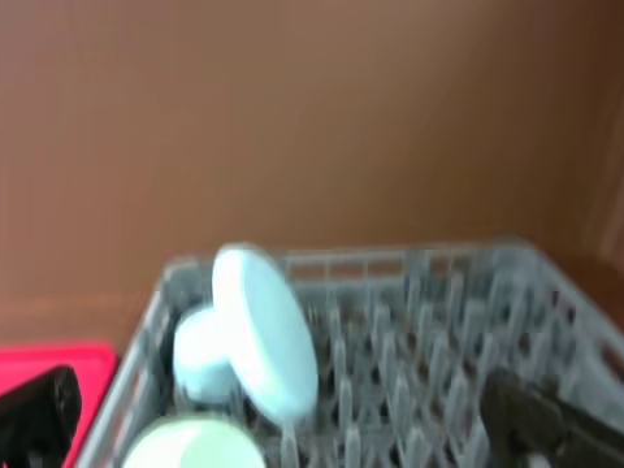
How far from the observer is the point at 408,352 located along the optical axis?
53.4 centimetres

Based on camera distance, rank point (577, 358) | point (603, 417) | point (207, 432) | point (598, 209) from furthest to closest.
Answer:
1. point (598, 209)
2. point (577, 358)
3. point (603, 417)
4. point (207, 432)

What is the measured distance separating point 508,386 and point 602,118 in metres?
0.71

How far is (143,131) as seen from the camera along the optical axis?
569mm

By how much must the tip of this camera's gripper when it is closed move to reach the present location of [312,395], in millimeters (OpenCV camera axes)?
(7, 125, 323)

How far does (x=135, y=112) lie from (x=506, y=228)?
0.60 meters

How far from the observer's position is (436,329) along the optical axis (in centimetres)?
55.7

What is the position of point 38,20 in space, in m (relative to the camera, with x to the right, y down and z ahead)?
(-0.339, -0.265, 0.493)

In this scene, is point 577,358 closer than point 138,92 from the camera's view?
Yes

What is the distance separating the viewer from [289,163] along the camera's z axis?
616 mm

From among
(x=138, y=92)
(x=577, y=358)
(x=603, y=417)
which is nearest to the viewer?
(x=603, y=417)

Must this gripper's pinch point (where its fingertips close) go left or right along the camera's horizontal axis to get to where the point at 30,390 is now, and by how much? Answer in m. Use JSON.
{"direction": "left", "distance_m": 0.045}

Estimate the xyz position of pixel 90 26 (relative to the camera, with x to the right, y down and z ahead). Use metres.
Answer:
(-0.277, -0.260, 0.503)

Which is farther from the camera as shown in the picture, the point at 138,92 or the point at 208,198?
the point at 208,198

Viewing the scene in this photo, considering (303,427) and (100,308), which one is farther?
(100,308)

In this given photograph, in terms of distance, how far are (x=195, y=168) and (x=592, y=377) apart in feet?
1.76

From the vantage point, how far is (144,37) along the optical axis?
0.52m

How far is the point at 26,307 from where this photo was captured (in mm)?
654

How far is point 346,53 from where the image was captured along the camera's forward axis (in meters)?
0.56

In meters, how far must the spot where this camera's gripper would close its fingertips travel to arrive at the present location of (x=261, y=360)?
0.27

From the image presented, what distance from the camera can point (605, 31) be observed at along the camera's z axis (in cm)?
59.1

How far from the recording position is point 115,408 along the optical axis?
1.202ft

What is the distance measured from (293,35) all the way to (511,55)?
0.30 metres

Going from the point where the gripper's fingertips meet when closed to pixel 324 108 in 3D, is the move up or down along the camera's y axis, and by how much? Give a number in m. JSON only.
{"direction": "up", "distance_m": 0.208}

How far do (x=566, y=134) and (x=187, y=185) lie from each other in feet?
1.86

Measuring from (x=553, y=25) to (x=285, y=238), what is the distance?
468 millimetres

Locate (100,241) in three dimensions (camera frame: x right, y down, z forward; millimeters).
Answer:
(-331, 11, 636)
